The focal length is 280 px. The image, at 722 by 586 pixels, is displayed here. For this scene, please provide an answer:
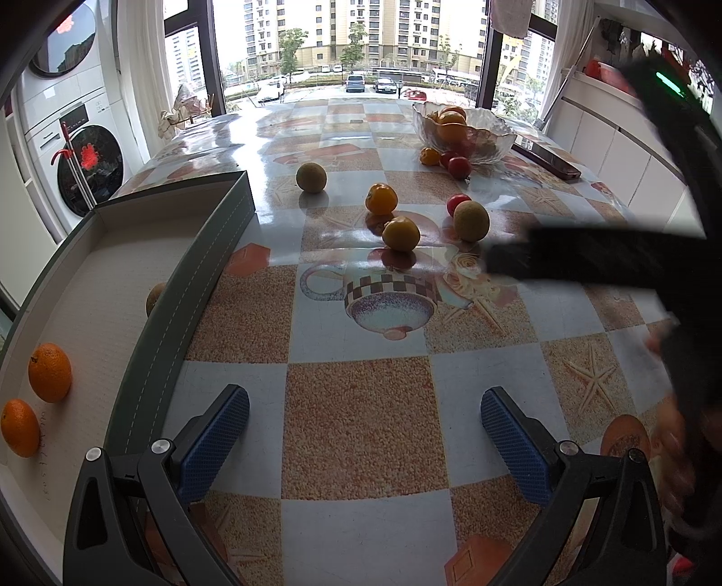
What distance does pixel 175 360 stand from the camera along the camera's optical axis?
0.371ft

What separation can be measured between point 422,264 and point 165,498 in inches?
6.51

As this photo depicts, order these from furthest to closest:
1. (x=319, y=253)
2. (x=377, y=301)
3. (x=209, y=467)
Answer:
(x=319, y=253) > (x=377, y=301) > (x=209, y=467)

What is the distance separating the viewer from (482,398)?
11.4 cm

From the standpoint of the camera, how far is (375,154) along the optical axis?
0.269m

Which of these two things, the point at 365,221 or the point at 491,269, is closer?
the point at 491,269

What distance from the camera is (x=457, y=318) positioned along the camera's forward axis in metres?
0.141

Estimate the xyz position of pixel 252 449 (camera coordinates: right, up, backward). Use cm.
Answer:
(-4.6, -5.9, -10.0)

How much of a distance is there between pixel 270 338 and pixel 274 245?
71 mm

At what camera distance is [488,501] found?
86mm

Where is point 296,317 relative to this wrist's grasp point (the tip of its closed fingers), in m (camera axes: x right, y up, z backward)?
(-0.034, 0.030, -0.011)

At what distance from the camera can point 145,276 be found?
156 mm

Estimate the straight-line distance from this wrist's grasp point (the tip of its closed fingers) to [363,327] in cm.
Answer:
2.6

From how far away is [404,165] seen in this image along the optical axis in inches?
9.98

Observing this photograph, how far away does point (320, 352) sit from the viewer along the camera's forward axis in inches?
5.10

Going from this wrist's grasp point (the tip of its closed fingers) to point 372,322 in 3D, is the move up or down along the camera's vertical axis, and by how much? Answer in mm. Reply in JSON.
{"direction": "up", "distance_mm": 28}

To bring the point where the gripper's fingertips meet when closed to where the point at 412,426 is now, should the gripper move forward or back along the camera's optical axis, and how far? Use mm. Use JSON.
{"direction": "back", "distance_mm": 22}

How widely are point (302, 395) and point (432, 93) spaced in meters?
3.084

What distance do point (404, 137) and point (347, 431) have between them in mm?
347

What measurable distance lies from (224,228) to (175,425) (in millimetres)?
117

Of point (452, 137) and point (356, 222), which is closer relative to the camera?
point (356, 222)

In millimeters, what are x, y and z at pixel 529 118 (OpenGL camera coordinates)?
(1198, 1367, -1385)

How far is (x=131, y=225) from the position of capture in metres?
0.198

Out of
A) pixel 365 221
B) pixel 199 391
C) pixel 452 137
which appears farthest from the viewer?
pixel 452 137

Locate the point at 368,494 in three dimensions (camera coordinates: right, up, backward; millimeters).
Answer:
(2, -72, -91)

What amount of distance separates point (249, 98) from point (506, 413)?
10.958 feet
